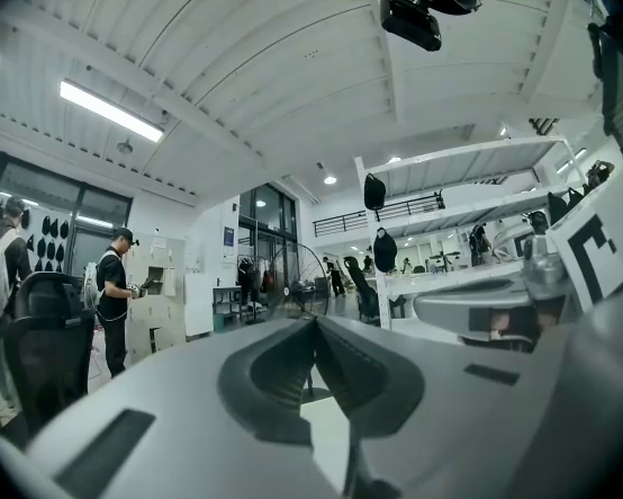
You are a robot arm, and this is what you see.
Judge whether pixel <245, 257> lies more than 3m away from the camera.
yes
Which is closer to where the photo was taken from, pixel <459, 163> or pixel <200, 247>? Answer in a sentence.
Pixel <459, 163> is closest.
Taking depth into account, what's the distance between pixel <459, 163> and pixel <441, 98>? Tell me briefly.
~1.08m
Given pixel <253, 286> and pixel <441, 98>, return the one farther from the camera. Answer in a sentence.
Pixel <253, 286> sits farther back.
